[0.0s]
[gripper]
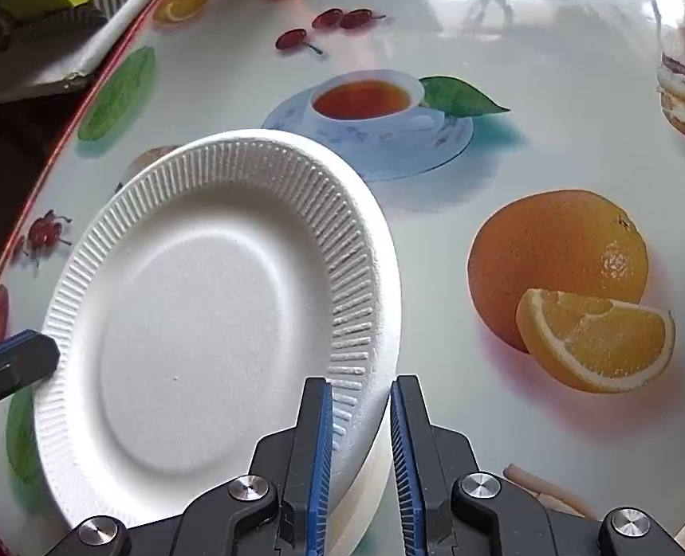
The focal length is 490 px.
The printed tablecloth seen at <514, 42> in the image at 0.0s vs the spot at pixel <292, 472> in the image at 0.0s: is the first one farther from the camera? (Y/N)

Y

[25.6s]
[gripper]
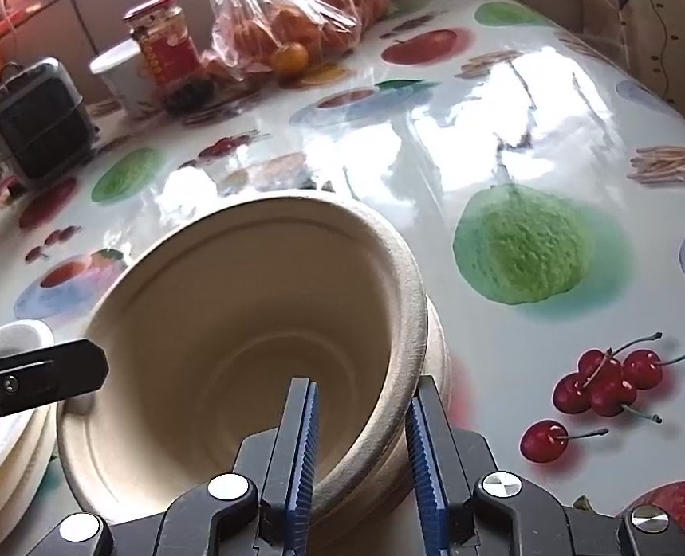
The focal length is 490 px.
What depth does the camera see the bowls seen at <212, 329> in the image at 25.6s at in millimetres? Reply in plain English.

Close to 192 millimetres.

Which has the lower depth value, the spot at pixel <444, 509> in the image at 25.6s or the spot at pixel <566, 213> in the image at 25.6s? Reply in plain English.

That's the spot at pixel <444, 509> in the image at 25.6s.

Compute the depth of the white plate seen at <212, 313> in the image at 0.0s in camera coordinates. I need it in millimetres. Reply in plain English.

170 millimetres, roughly.

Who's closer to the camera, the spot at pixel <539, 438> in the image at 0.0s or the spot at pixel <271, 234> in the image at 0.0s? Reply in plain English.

The nearer one is the spot at pixel <539, 438> in the image at 0.0s.

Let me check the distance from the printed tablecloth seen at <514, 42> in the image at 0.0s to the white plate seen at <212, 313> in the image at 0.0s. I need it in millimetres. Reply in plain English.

roughly 181 millimetres

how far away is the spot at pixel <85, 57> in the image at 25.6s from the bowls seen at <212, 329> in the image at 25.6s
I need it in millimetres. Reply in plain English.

I'd say 777 millimetres.

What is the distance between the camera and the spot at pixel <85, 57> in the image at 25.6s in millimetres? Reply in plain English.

I'd say 718 millimetres.

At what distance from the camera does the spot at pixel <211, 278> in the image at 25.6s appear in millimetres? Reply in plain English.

190 millimetres from the camera.

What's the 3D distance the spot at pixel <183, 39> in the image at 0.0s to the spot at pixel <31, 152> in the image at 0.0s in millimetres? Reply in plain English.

854 millimetres

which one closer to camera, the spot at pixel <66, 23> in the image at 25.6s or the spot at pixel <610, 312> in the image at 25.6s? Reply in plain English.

It's the spot at pixel <610, 312> in the image at 25.6s.

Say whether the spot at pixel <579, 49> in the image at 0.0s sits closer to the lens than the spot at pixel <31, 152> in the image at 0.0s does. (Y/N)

Y

